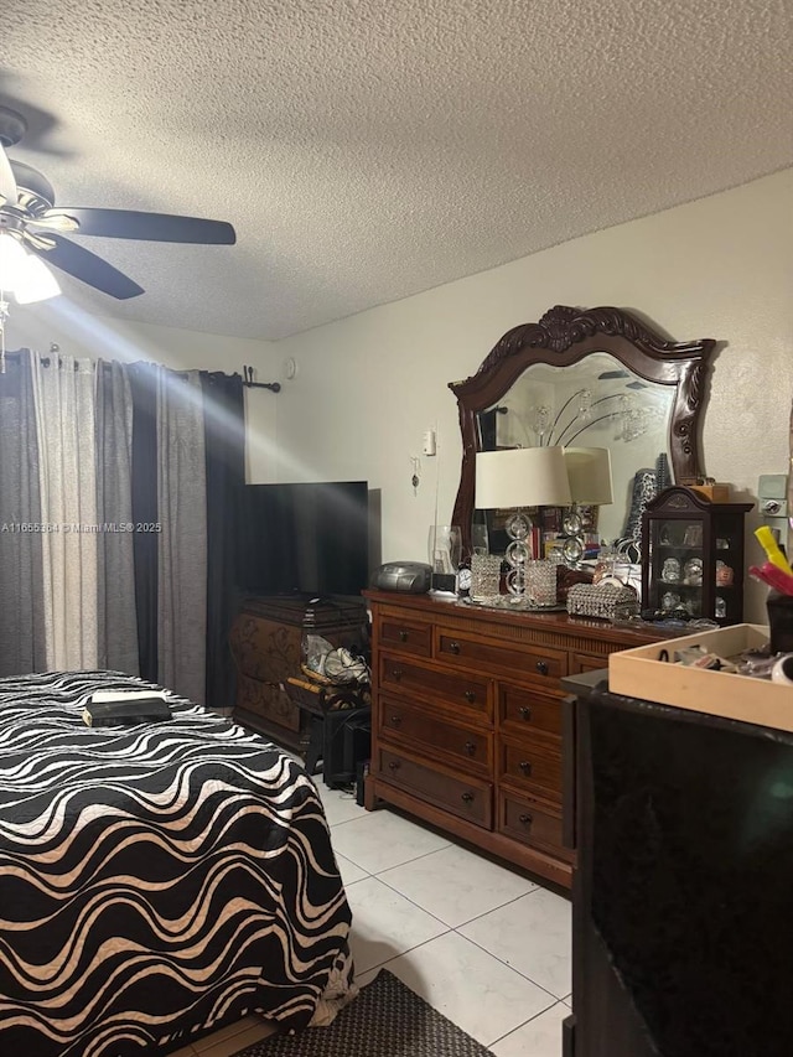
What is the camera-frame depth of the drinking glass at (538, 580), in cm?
288.5
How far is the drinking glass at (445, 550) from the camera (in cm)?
349.4
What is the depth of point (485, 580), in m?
3.08
